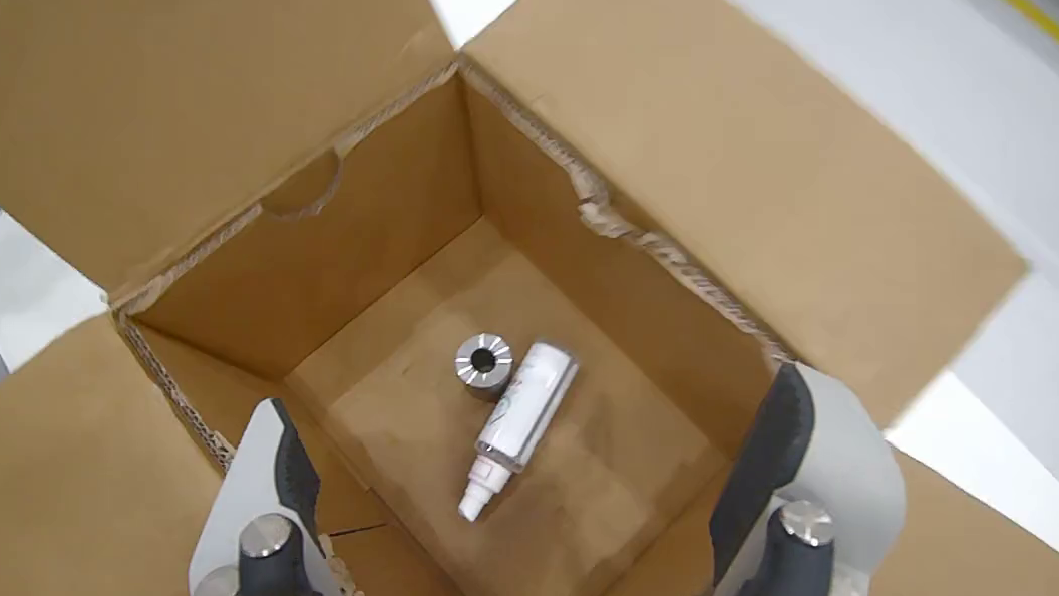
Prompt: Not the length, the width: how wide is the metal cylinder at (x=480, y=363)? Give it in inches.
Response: About 1.5 in across.

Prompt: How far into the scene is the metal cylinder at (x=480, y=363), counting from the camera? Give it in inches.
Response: I'd say 13.5 in.

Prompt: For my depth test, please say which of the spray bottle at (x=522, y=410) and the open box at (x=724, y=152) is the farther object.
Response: The spray bottle is the more distant one.

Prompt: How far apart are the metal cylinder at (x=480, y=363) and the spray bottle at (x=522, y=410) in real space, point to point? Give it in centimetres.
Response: Straight line: 4.5 cm.

